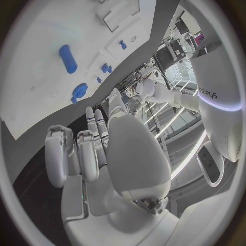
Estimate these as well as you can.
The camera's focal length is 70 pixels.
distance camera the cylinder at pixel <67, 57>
6.4cm
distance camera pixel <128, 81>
75.9cm
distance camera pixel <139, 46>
22.2cm
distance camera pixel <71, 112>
34.9cm
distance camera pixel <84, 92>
22.8cm
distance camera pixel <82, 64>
13.1cm
